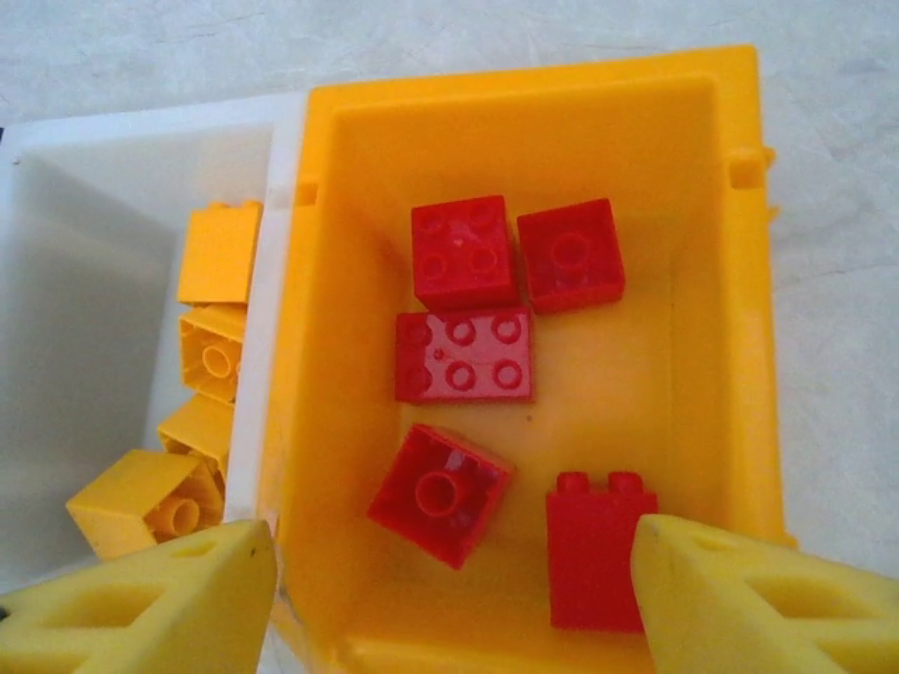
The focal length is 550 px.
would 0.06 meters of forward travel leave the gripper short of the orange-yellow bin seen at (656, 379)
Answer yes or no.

yes

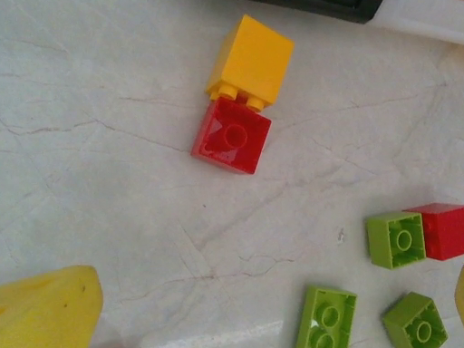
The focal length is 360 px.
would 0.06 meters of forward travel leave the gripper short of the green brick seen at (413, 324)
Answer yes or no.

yes

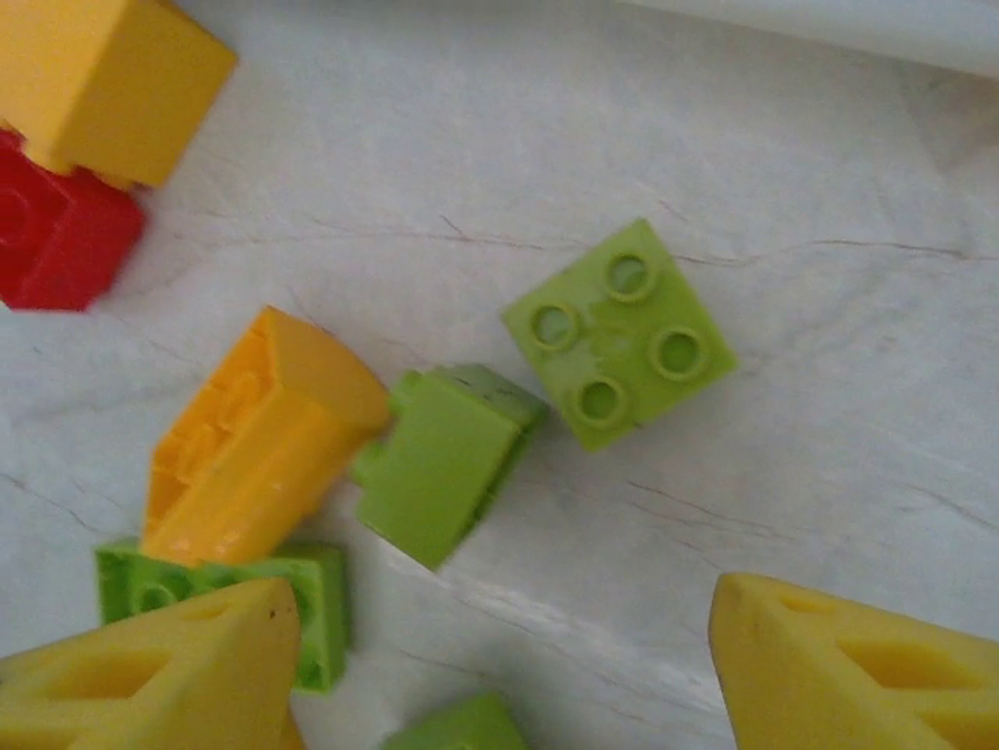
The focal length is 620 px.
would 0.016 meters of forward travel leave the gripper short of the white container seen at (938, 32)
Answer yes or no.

yes

